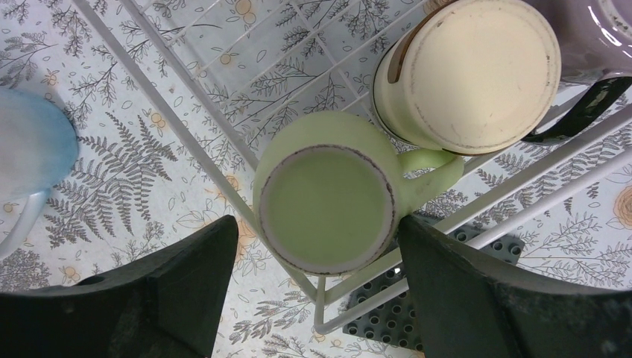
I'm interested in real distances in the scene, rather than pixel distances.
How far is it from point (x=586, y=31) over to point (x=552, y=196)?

Approximately 68 millimetres.

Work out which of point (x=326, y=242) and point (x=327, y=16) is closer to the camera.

Point (x=326, y=242).

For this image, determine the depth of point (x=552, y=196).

Approximately 129 millimetres.

